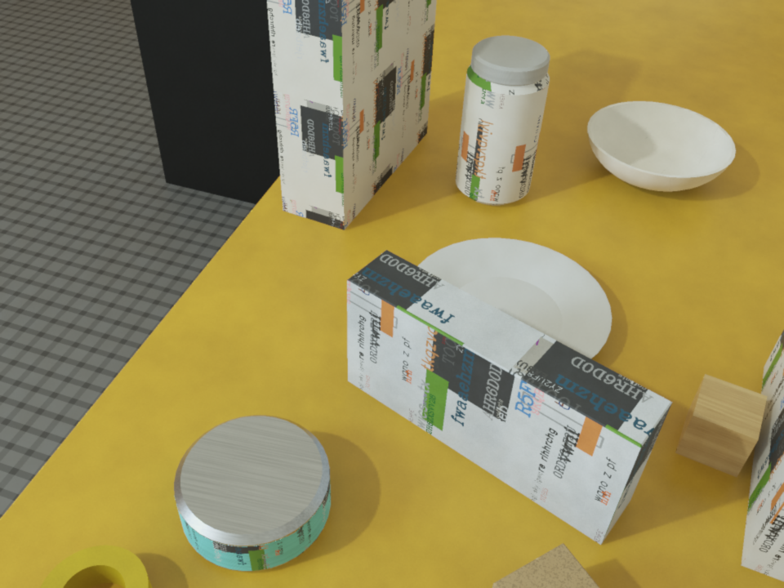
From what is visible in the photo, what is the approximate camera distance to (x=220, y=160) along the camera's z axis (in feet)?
6.30

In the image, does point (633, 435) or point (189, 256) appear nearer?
point (633, 435)

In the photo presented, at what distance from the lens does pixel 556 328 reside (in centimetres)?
56.2

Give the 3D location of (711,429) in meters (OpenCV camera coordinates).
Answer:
(0.190, 0.080, 0.464)

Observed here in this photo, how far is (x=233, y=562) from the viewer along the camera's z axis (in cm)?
41.2

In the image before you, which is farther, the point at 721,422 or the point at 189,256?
the point at 189,256

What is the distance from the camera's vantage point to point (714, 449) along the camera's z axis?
0.47 m

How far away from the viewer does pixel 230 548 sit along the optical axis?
1.319 feet

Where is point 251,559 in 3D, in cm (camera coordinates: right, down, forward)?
(-7.4, 14.0, 40.9)

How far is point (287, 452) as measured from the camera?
1.436 feet

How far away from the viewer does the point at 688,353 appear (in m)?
0.55

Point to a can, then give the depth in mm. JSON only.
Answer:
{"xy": [253, 492], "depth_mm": 418}

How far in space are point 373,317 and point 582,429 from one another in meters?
0.14

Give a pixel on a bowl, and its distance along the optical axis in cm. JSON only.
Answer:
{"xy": [659, 145], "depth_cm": 74.9}

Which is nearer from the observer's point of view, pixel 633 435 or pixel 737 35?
pixel 633 435

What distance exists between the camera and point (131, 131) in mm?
2217

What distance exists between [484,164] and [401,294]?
0.23 m

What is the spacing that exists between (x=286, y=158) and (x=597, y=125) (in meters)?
0.30

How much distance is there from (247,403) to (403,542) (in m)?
0.14
